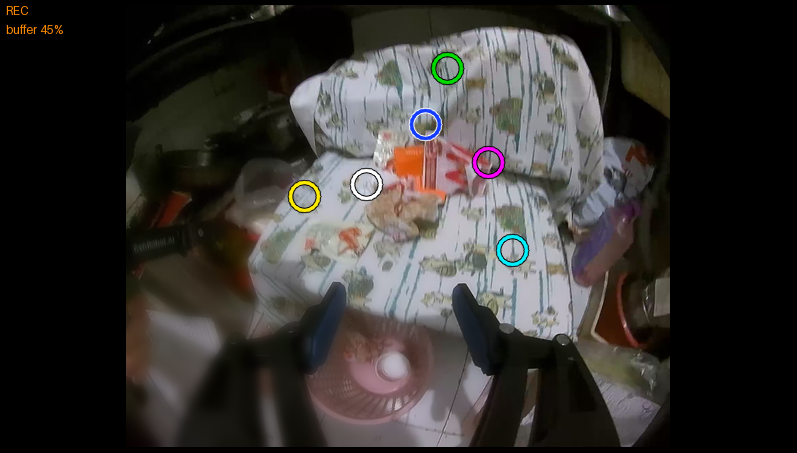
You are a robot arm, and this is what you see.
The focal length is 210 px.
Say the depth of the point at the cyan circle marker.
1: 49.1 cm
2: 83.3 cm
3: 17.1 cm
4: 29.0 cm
4
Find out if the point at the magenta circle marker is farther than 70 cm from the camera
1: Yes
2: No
2
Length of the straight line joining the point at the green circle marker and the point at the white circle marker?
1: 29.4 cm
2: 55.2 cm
1
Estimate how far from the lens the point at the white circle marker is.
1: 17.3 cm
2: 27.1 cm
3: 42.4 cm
3
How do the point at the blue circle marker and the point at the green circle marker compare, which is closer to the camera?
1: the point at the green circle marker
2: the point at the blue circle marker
1
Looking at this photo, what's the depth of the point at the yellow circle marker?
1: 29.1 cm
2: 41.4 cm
2
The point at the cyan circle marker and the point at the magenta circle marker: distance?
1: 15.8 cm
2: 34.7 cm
1
